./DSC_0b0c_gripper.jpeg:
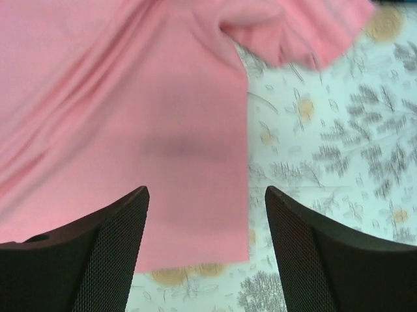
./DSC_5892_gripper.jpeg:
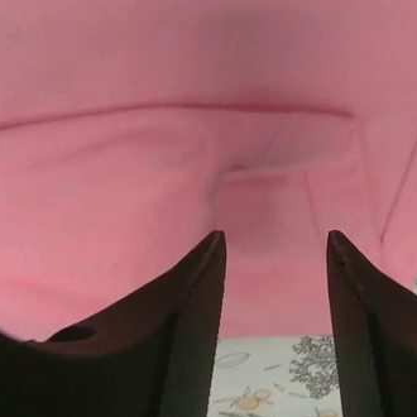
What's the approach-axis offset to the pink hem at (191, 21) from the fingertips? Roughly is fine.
7 cm
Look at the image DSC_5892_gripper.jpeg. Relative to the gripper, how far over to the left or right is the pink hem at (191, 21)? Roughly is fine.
left: 3 cm
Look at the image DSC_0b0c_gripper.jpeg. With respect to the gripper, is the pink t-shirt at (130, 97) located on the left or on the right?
left
